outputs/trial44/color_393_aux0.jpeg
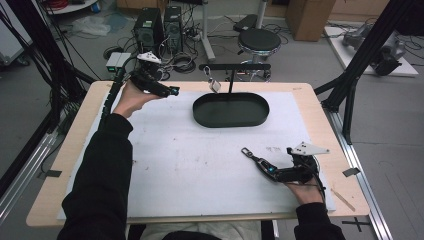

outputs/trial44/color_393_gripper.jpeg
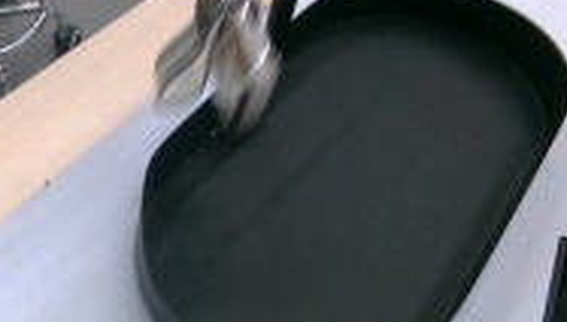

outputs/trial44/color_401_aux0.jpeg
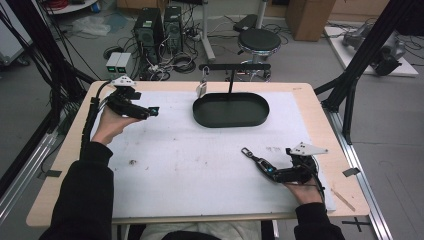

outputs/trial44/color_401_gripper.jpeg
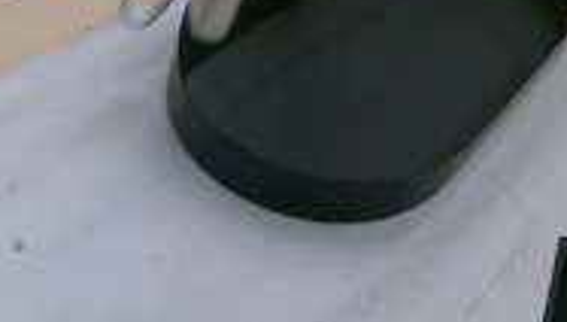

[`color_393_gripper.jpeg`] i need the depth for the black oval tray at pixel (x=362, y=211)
34.9 cm

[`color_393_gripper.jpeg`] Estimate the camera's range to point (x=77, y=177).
33.2 cm

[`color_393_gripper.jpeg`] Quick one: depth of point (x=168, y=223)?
32.0 cm

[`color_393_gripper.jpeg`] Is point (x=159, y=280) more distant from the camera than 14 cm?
yes

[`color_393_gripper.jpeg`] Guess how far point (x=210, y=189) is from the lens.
34.1 cm

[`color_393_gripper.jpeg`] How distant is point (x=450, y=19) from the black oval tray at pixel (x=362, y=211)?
17.0 cm

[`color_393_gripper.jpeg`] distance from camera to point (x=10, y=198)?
33.5 cm

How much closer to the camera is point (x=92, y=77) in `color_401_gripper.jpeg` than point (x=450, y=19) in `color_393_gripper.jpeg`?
12.6 cm

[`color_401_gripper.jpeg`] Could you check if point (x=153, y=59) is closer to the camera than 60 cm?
yes

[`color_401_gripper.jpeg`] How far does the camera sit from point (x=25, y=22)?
37.8 cm

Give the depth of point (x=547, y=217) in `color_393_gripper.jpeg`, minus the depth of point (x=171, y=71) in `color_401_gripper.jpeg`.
5.1 cm

